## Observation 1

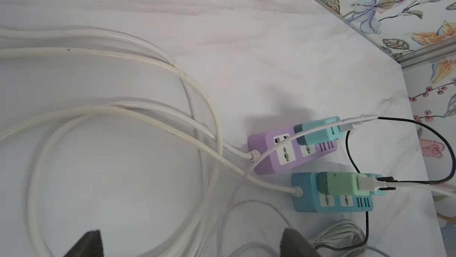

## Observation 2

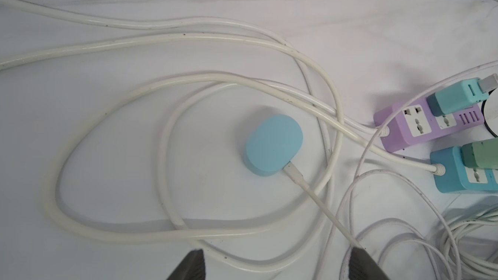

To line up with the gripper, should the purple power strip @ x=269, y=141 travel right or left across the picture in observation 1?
left

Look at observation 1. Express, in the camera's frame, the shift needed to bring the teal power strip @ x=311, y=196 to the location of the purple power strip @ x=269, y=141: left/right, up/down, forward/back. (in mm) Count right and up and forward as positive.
(-61, +69, -21)

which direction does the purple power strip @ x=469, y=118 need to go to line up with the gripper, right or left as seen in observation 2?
left

